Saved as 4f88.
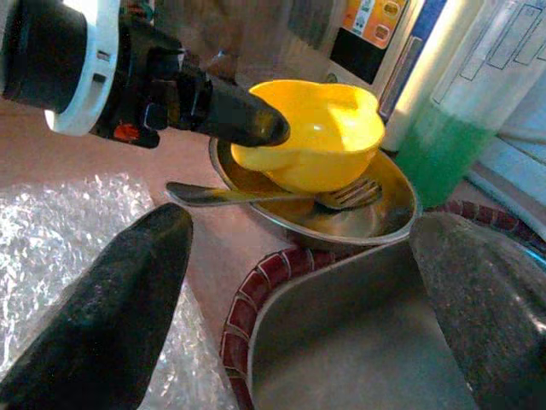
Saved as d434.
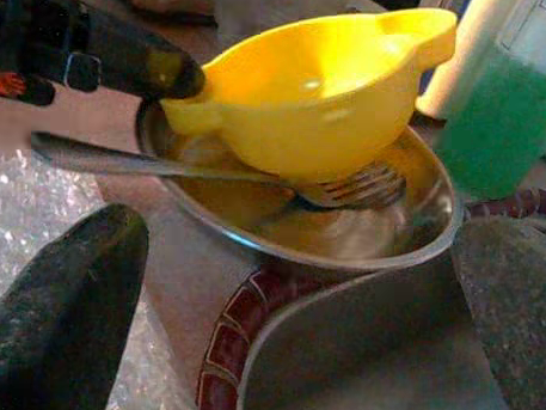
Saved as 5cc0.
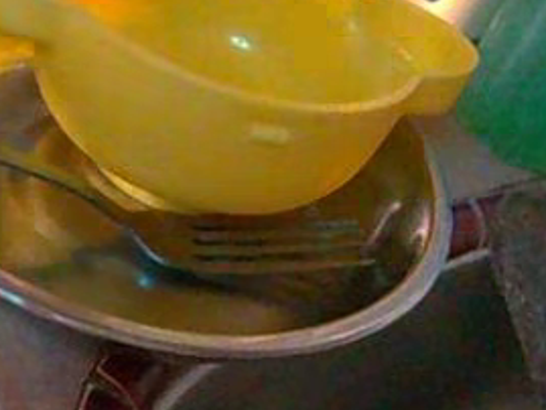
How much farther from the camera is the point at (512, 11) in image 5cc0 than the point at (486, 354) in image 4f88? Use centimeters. 23.7 cm.
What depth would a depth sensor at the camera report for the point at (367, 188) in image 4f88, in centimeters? 26.9 cm.
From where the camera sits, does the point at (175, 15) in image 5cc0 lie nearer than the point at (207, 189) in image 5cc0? No.
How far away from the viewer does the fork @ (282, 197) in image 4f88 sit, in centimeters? 23.1 cm.
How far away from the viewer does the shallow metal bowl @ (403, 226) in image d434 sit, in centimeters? 24.3 cm.
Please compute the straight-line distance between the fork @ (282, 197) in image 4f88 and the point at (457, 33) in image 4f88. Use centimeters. 18.8 cm.
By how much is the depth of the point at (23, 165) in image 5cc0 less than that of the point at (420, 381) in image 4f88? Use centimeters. 14.8 cm.
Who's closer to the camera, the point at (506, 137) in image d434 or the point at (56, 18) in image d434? The point at (56, 18) in image d434.
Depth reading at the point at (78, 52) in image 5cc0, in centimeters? 18.8 cm.
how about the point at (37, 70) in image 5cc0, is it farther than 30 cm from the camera No.
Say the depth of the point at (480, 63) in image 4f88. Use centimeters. 24.3 cm.
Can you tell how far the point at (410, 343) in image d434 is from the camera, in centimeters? 34.5 cm.
